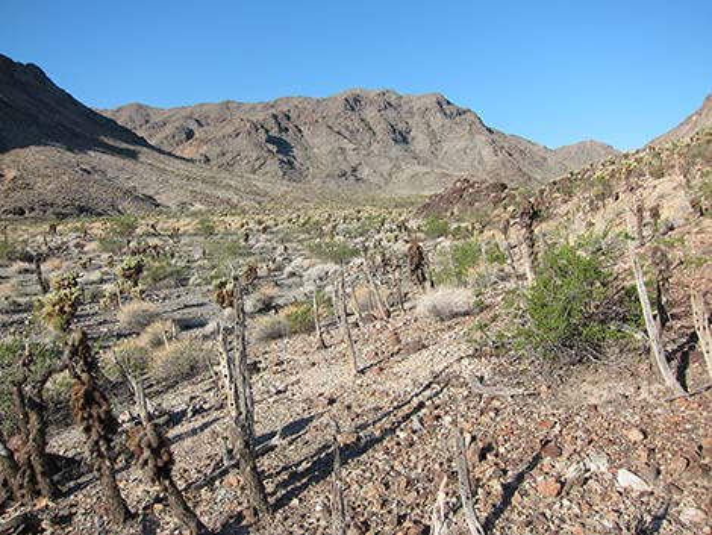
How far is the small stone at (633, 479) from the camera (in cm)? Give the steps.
Edge pixels: (615, 474), (650, 490)
True size: about 35.1 cm
Size in pixels = sqrt((650 - 615)^2 + (490 - 474)^2) = 38 px
Focal length: about 590 px
Distance = focal length * true size / size in pixels = 590 * 35.1 / 38 = 545.0 cm
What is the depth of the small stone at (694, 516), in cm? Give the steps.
Edge pixels: (678, 517), (707, 517)
True size: about 24.2 cm
Size in pixels = 707 - 678 = 29 px
Distance = focal length * true size / size in pixels = 590 * 24.2 / 29 = 492.3 cm
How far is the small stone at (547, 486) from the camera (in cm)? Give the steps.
Edge pixels: (536, 487), (562, 487)
True size: about 24.1 cm
Size in pixels = 562 - 536 = 26 px
Distance = focal length * true size / size in pixels = 590 * 24.1 / 26 = 546.9 cm
